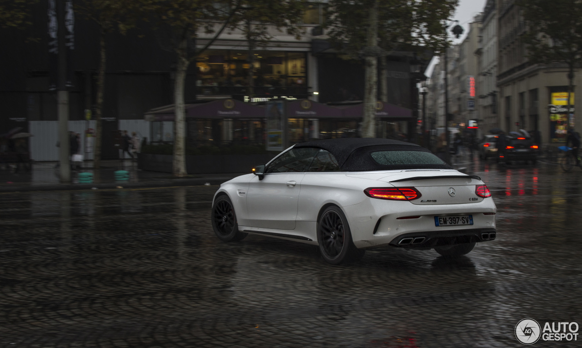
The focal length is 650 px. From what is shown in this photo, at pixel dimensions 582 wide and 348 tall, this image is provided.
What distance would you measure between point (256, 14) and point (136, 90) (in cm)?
1880

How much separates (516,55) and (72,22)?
54.0 metres

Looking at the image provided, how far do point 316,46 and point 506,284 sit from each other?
36.4 meters

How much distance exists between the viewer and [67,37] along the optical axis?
2109 centimetres

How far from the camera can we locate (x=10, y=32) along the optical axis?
3672 cm

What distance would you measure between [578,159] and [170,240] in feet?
71.2

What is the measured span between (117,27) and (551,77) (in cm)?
3478

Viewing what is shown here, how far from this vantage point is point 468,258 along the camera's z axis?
7.66 m

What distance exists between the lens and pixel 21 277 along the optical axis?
22.1 feet

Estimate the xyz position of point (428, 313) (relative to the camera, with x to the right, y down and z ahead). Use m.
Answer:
(1.09, 1.10, 5.18)

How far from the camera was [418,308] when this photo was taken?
17.5ft

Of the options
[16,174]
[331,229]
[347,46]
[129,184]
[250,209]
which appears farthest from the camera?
[347,46]

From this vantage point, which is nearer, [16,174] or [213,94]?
[16,174]

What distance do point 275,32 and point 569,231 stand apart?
108ft

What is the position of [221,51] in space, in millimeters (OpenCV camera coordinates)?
(-4256, -7508, 40188)

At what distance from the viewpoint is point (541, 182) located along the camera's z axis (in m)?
20.7

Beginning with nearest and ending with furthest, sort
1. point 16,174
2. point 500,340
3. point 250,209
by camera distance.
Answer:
point 500,340
point 250,209
point 16,174

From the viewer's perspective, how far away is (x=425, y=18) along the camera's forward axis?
3509 centimetres

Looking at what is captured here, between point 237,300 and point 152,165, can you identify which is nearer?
point 237,300

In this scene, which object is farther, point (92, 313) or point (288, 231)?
point (288, 231)

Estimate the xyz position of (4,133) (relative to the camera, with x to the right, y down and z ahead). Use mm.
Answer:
(-16133, -2277, 36844)

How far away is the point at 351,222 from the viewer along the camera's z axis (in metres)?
6.75

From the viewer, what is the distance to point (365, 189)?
22.0 feet
